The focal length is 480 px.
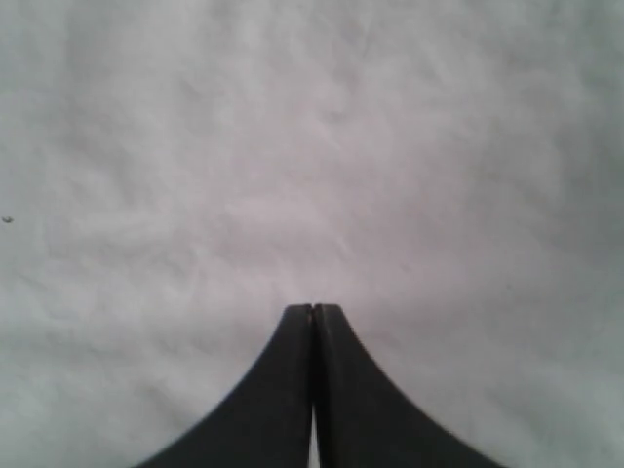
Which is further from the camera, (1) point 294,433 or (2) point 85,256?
(2) point 85,256

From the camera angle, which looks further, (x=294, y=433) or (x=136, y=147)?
(x=136, y=147)

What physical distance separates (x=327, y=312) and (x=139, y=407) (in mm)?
112

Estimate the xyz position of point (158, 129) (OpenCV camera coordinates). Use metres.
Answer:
(-0.053, -0.029, 0.168)

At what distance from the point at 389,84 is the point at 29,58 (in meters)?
0.122

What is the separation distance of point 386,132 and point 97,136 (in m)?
0.102

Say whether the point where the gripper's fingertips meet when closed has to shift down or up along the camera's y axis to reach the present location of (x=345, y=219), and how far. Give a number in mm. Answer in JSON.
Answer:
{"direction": "up", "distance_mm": 29}

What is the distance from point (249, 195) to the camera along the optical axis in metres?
0.175

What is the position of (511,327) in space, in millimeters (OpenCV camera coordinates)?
(80, 46, 194)

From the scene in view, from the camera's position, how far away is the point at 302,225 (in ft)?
0.586

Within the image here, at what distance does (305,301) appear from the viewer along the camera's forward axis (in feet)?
0.602

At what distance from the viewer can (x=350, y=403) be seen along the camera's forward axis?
0.074 m

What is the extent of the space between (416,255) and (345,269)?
0.028m

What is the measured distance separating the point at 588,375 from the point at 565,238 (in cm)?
6.0

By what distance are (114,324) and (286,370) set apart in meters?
0.115

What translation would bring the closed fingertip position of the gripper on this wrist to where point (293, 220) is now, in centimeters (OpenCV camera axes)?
(-0.8, -2.9, 5.8)

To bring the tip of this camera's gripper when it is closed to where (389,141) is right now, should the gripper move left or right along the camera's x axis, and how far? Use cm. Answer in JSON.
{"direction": "right", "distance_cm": 2.8}

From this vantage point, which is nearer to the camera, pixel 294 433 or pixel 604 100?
pixel 294 433

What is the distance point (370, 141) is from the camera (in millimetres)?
176

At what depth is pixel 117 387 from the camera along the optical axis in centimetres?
18.1

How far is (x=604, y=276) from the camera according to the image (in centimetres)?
19.3

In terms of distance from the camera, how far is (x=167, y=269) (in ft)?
0.577

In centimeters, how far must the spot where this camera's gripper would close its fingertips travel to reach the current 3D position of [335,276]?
6.4

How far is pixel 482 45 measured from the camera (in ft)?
0.571

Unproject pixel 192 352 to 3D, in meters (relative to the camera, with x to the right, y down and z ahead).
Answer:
(-0.044, 0.053, 0.182)
